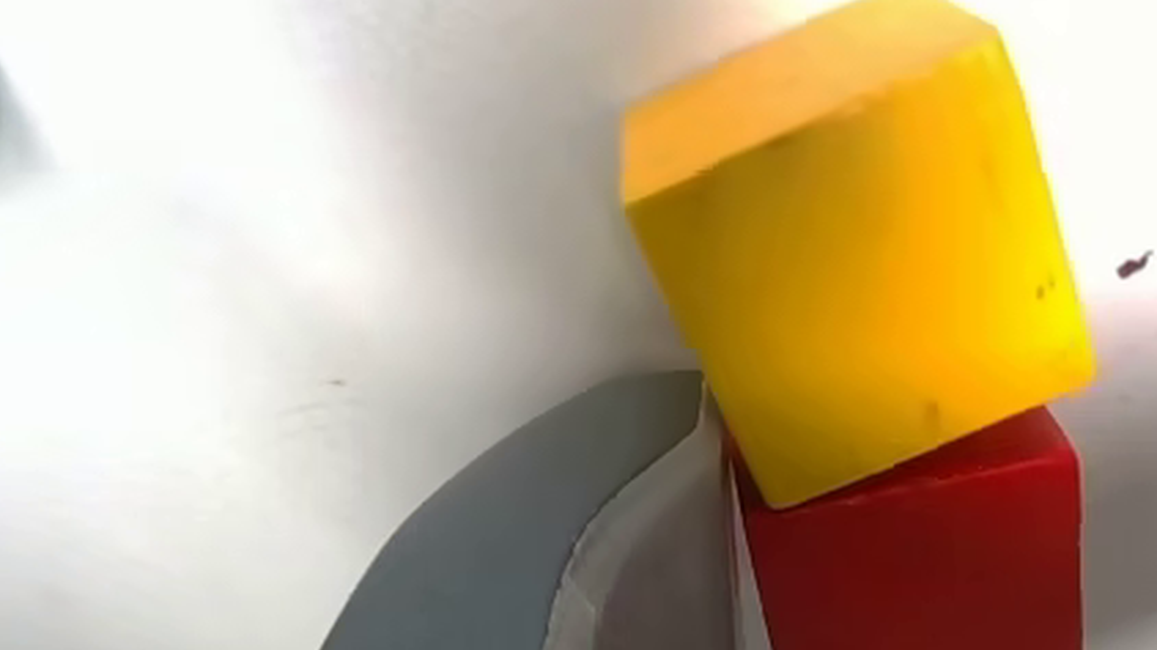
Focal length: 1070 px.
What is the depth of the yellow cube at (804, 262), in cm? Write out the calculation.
Physical size ~ 3.7 cm
Endpoints: (676, 317), (1037, 165)
Apparent size = sqrt((1037 - 676)**2 + (317 - 165)**2) = 392 px
Distance = focal length * physical size / apparent size = 1070 * 3.7 / 392 = 10.1 cm
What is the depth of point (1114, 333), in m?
0.160
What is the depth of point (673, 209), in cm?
10.1
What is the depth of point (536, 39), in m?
0.132
